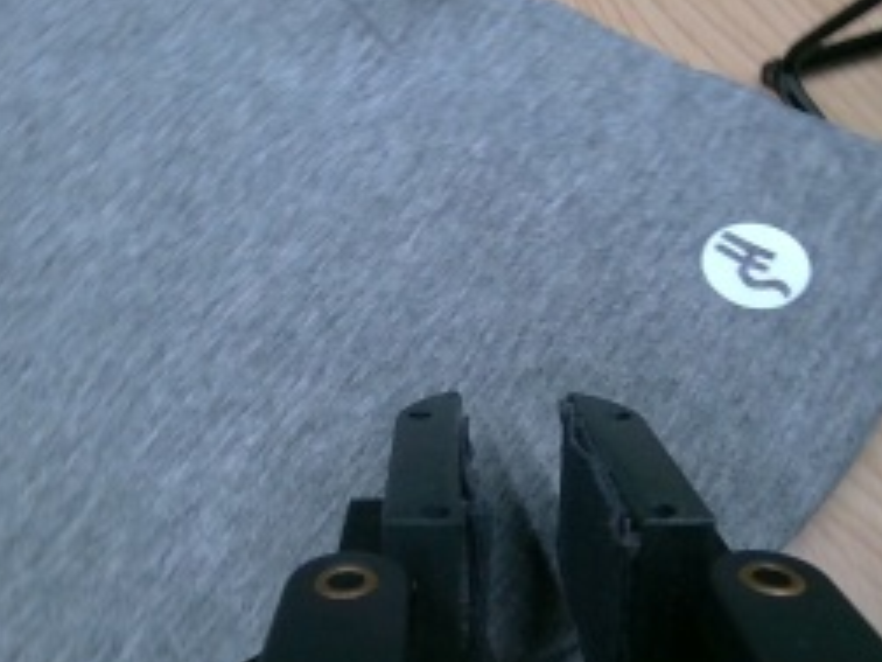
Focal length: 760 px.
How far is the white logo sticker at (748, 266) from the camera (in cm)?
13.2
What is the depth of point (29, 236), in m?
0.134
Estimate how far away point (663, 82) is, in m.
0.153
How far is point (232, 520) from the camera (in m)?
0.102
